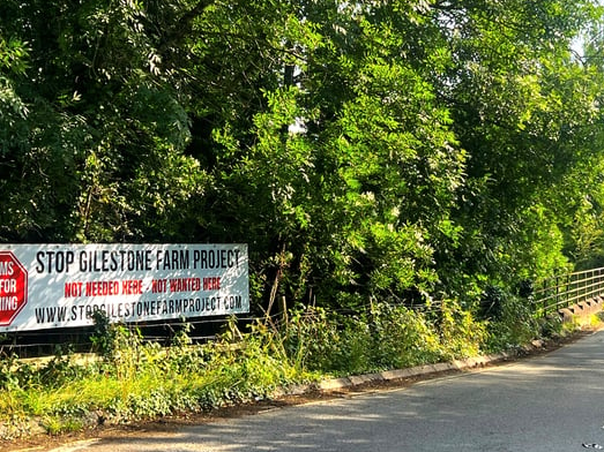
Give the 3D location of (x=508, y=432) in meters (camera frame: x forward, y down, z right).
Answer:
(7.84, 2.16, 2.15)

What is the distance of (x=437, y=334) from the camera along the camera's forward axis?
14.5m

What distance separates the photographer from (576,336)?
2138 centimetres

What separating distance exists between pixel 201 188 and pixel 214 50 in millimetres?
1941

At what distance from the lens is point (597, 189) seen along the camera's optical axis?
20.0 metres

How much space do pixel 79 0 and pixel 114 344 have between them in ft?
13.0

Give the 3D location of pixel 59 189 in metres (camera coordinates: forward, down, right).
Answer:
(9.37, -0.44, -2.93)

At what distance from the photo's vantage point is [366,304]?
13.8 metres

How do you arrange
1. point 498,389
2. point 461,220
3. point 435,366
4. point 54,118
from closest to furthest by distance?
point 54,118
point 498,389
point 435,366
point 461,220

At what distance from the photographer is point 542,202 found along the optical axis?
18.2 m

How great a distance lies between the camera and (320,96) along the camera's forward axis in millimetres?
11210

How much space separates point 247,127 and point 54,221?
3.09m

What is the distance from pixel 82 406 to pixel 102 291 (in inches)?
79.4

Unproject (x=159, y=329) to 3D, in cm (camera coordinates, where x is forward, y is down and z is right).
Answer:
(1142, 153, -210)

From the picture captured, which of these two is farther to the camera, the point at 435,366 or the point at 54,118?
the point at 435,366

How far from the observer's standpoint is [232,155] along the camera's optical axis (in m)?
11.0

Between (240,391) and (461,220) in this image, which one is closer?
(240,391)

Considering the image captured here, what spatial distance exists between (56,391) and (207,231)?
4.03m

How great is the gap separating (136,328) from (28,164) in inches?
96.0

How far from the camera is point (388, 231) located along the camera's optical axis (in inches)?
496

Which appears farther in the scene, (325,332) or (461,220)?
(461,220)

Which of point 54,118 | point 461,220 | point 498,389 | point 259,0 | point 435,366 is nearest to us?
point 54,118

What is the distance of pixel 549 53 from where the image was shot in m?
16.0
